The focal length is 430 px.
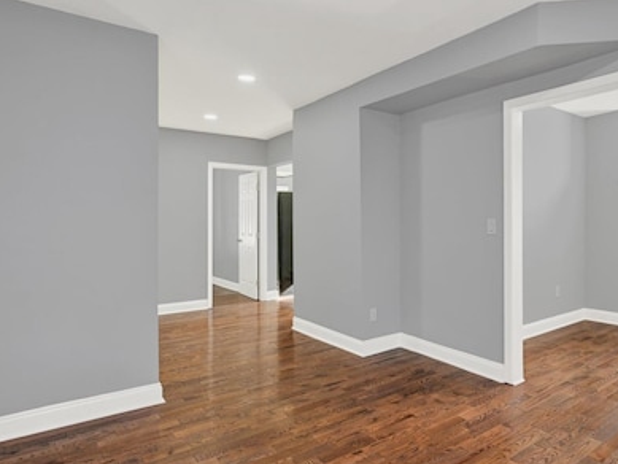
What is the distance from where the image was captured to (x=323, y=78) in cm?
399

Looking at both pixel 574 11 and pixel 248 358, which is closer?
pixel 574 11

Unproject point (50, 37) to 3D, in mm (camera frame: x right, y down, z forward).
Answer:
(-1586, -1227, 2993)

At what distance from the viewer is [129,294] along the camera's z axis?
3219 millimetres

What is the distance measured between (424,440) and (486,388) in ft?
3.17

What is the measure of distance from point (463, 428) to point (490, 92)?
2.52 meters

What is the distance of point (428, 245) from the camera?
4.00 m

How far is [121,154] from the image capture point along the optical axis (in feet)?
10.4

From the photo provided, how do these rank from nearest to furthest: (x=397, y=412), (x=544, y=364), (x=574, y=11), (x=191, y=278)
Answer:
(x=574, y=11) < (x=397, y=412) < (x=544, y=364) < (x=191, y=278)

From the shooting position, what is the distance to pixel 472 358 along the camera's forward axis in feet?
11.5

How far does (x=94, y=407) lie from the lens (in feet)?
10.1

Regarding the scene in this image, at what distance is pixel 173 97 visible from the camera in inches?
193

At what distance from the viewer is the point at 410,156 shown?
418cm

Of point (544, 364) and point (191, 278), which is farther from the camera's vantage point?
point (191, 278)

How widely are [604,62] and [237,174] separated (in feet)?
21.3

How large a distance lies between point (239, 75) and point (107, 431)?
2.94 metres

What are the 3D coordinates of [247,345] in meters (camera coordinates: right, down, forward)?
(-0.60, 1.17, 4.64)

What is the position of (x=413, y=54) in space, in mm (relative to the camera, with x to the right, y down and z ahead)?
(848, -1412, 3318)

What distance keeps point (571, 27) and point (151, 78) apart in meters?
2.81

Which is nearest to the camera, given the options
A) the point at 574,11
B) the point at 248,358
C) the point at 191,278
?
the point at 574,11

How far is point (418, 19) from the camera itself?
274 centimetres

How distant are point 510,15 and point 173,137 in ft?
16.8

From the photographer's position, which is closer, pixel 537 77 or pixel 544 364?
pixel 537 77
